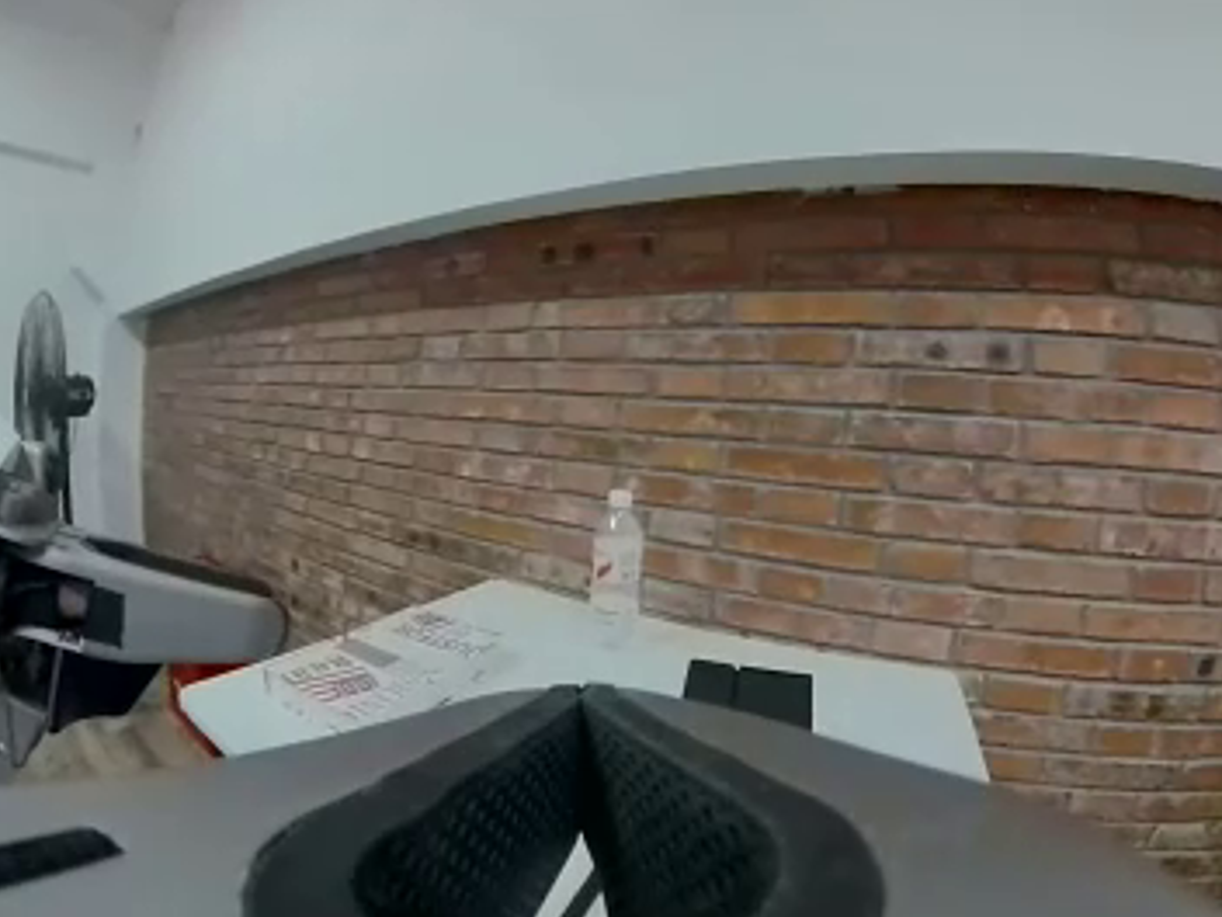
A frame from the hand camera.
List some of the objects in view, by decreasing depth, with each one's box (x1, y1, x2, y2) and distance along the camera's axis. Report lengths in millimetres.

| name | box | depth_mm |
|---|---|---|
| clear plastic bottle | [590, 486, 646, 639] | 710 |
| white printed paper | [264, 608, 503, 733] | 586 |
| black rectangular object | [684, 660, 739, 709] | 459 |
| black rectangular object | [733, 667, 812, 729] | 433 |

